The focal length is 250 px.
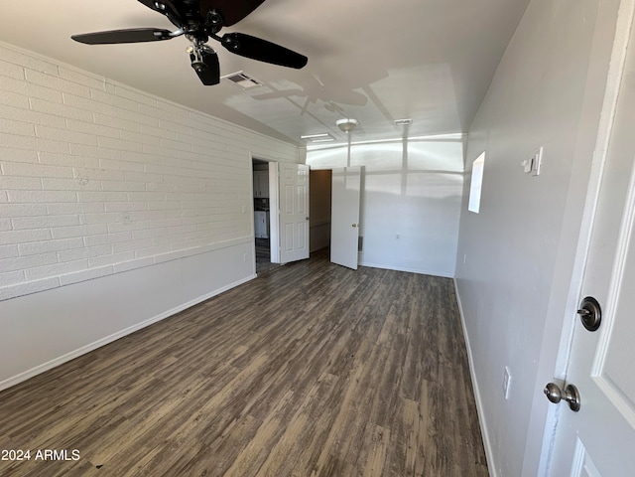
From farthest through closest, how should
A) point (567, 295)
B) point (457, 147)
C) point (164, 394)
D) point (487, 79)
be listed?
point (457, 147) > point (487, 79) > point (164, 394) > point (567, 295)

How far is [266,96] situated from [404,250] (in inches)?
141

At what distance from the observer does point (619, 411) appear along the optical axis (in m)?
0.55

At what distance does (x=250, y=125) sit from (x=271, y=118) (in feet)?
1.60

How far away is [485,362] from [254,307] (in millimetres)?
2538

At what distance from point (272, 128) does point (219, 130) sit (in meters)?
0.85

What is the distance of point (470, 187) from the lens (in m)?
3.41

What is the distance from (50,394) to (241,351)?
4.49 ft

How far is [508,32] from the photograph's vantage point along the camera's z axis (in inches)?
65.2

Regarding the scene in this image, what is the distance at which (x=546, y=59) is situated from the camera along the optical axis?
3.69 ft

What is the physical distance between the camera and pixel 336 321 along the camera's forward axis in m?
3.00

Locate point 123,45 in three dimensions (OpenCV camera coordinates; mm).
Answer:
(-1437, -1430, 1888)

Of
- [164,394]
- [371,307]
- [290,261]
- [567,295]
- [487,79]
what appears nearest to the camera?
[567,295]

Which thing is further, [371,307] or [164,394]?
[371,307]

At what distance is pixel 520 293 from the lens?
1.21 m

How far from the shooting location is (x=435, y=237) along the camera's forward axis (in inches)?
183

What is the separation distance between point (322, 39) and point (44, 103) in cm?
226

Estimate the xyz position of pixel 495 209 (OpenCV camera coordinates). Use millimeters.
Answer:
(1311, -216, 1876)

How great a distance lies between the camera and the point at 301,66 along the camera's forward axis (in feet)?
5.45

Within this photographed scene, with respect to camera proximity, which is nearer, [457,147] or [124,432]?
[124,432]

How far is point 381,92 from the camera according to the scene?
2637 mm

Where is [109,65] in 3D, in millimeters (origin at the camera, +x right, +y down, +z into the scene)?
(-1751, -1459, 2146)

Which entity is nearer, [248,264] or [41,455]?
[41,455]
